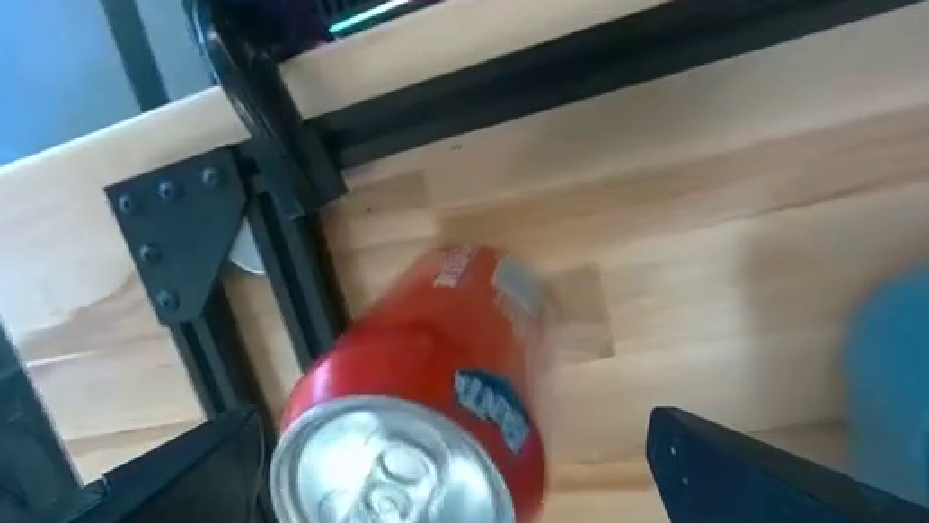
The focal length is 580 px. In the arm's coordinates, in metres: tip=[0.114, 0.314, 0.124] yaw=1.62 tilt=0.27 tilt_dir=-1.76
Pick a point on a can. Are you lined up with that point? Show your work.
Can: at (410, 457)
Where the gripper would land: (465, 416)
Error right in the image ~ -0.011 m
Error up in the image ~ -0.009 m
Image right, in the arm's axes = (cos(yaw), sin(yaw)) = (cos(1.62), sin(1.62)) = (-0.049, 0.999)
Image up, in the arm's axes = (-sin(yaw), cos(yaw)) = (-0.999, -0.049)
Move = error right * image right + error up * image up = -0.011 * (-0.049, 0.999) + (-0.009) * (-0.999, -0.049) = (0.010, -0.011) m
New position = tip + move = (0.114, 0.314) + (0.010, -0.011) = (0.124, 0.303) m
Distance to move = sqrt(0.010**2 + (-0.011)**2) = 0.015 m
Lined up (within 0.02 m)? 0.015 < 0.02, so yes
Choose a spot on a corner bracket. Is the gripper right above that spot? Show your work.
Corner bracket: at (185, 234)
Where the gripper would land: (465, 416)
Error right in the image ~ -0.127 m
Error up in the image ~ 0.021 m
Image right, in the arm's axes = (cos(yaw), sin(yaw)) = (cos(1.62), sin(1.62)) = (-0.049, 0.999)
Image up, in the arm's axes = (-sin(yaw), cos(yaw)) = (-0.999, -0.049)
Move = error right * image right + error up * image up = -0.127 * (-0.049, 0.999) + 0.021 * (-0.999, -0.049) = (-0.015, -0.128) m
New position = tip + move = (0.114, 0.314) + (-0.015, -0.128) = (0.099, 0.186) m
Distance to move = sqrt((-0.015)**2 + (-0.128)**2) = 0.129 m
Lined up (within 0.02 m)? 0.129 >= 0.02, so no
